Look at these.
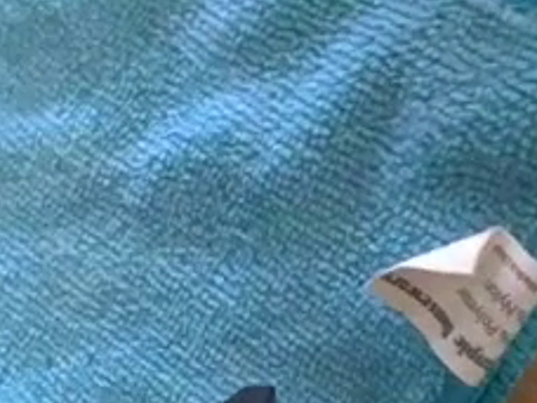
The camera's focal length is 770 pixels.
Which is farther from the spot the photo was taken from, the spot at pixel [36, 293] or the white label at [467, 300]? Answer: The spot at pixel [36, 293]
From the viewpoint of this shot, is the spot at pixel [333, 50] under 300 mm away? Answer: Yes
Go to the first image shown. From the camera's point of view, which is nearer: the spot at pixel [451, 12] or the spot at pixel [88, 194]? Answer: The spot at pixel [451, 12]
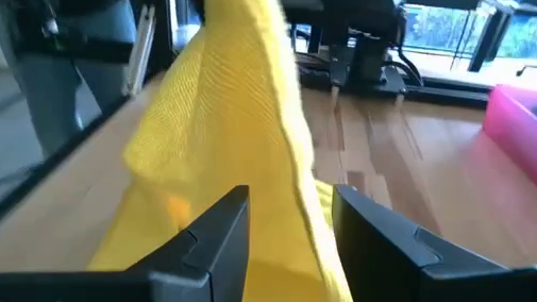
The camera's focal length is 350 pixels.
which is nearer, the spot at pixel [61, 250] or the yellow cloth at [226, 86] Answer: The yellow cloth at [226, 86]
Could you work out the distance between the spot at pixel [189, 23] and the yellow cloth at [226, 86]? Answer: 499 mm
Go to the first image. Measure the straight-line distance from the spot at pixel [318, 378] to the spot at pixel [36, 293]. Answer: 63 mm
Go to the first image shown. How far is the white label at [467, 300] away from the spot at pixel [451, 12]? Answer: 52 mm
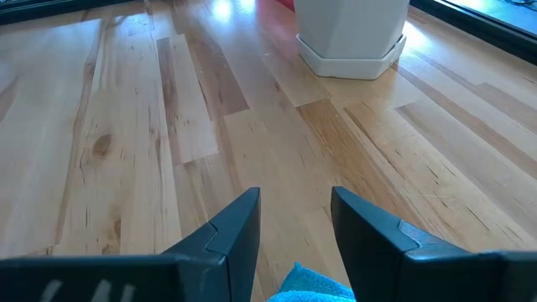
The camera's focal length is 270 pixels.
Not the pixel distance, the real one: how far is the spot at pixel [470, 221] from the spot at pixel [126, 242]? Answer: 243 mm
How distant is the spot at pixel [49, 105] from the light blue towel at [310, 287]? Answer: 361 mm
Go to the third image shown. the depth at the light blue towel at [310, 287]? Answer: 152 mm
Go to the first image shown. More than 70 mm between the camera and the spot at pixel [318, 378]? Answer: Yes
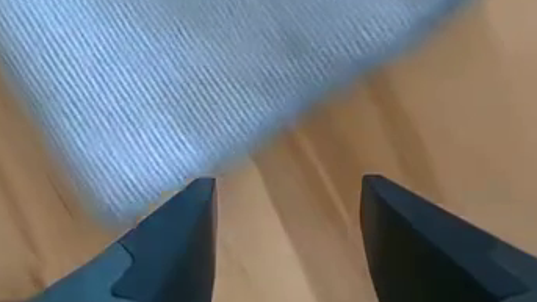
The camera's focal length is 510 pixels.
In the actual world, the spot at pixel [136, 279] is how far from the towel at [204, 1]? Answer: 124 mm
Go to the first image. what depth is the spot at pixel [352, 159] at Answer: 137 mm
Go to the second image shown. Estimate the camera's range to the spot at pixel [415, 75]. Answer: 599 mm
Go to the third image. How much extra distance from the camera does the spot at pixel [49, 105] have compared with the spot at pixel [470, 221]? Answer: 136 mm
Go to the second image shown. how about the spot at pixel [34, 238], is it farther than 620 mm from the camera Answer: No
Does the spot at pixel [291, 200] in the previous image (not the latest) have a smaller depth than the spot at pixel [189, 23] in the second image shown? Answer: Yes
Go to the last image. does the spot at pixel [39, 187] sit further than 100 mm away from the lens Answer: Yes
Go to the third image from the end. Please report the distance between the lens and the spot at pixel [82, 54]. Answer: 598 mm
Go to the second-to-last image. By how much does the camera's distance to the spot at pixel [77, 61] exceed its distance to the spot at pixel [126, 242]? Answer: 199 mm
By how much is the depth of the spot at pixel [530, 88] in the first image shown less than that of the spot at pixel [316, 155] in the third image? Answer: 112 mm
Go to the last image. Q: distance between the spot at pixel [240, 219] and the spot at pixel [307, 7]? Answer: 75 mm
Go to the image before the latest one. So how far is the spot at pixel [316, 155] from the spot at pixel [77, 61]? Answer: 385 mm
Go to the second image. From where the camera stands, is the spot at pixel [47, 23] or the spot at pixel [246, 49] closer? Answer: The spot at pixel [246, 49]
